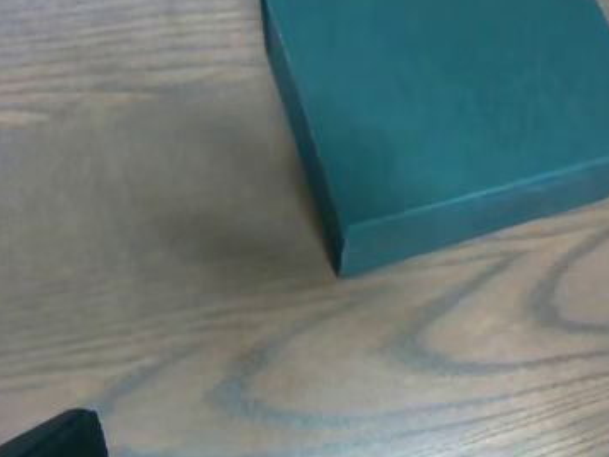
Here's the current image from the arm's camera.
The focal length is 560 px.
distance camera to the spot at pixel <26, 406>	33.3 cm
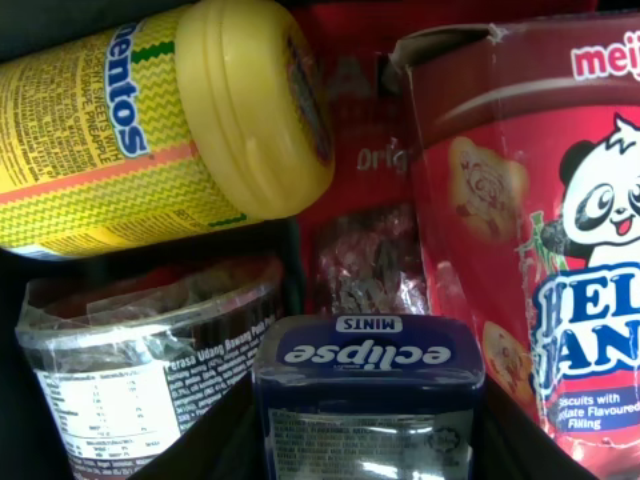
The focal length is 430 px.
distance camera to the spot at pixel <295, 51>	10.6 cm
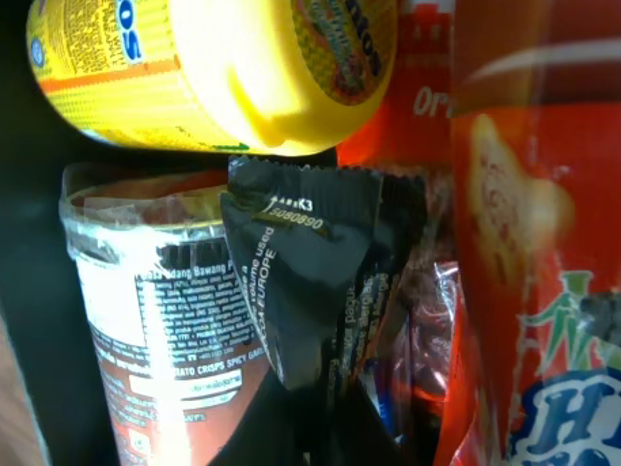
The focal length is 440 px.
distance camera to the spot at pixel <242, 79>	7.7 cm
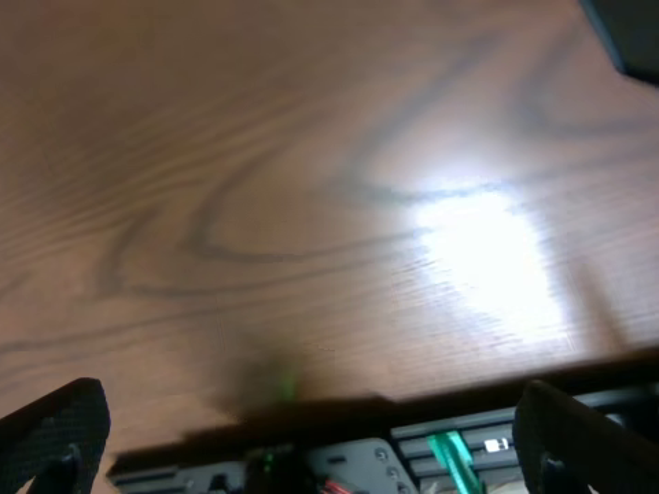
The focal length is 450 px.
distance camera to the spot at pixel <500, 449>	29.4 cm
